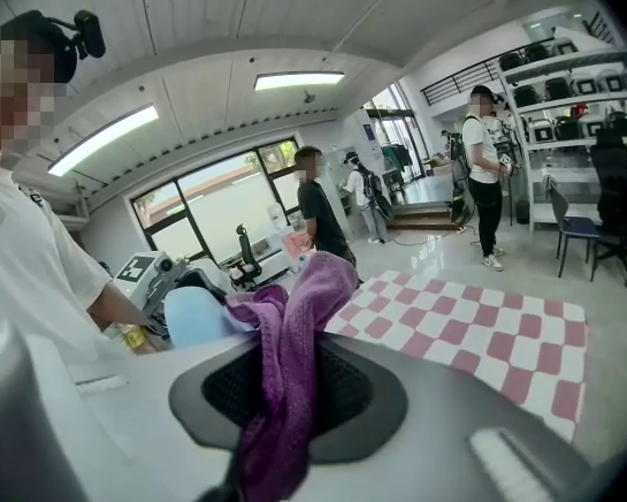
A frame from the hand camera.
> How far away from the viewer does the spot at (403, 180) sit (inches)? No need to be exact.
174 inches from the camera.
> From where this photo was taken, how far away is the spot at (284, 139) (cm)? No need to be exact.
Close to 341 centimetres.
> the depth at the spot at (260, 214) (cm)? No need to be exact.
Depth: 336 centimetres.
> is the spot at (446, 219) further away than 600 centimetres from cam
No
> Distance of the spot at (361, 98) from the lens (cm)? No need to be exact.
286 centimetres, roughly.
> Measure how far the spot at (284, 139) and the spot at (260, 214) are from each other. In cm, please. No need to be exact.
roughly 178 centimetres
